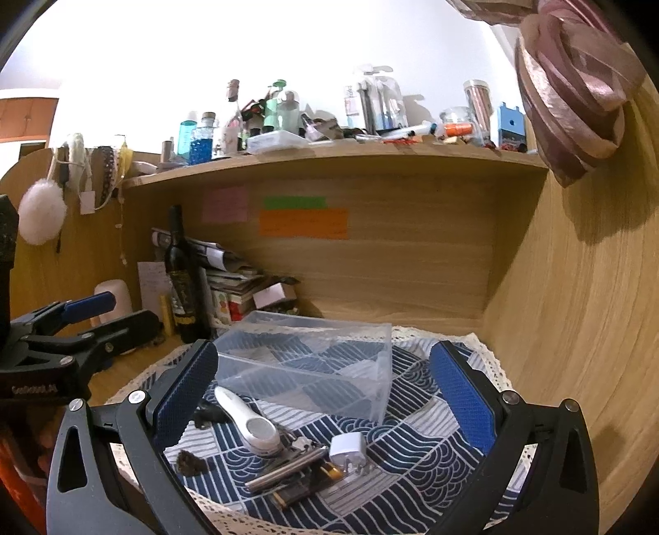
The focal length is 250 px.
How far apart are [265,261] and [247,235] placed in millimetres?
79

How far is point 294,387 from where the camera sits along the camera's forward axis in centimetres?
30.4

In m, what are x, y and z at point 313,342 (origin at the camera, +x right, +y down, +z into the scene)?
(-0.019, 0.140, 0.497)

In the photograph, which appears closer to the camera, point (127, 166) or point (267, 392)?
point (267, 392)

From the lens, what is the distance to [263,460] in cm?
22.5

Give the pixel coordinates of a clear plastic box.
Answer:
(313, 366)

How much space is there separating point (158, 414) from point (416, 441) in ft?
0.985

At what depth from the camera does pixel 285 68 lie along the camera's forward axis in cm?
47.9

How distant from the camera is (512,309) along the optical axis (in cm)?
33.2

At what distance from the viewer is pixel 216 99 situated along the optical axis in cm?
54.2

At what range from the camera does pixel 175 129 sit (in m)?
0.598

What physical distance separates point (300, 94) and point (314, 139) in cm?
30.2

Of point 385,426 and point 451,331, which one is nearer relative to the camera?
point 385,426

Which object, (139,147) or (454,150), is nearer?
(454,150)

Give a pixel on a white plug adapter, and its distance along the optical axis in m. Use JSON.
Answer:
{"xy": [348, 447], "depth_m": 0.219}

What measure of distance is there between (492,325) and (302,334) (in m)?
0.384

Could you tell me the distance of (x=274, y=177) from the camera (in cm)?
50.3

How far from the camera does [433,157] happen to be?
0.272 meters

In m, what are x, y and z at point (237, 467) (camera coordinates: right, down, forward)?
(-0.096, 0.219, 0.211)
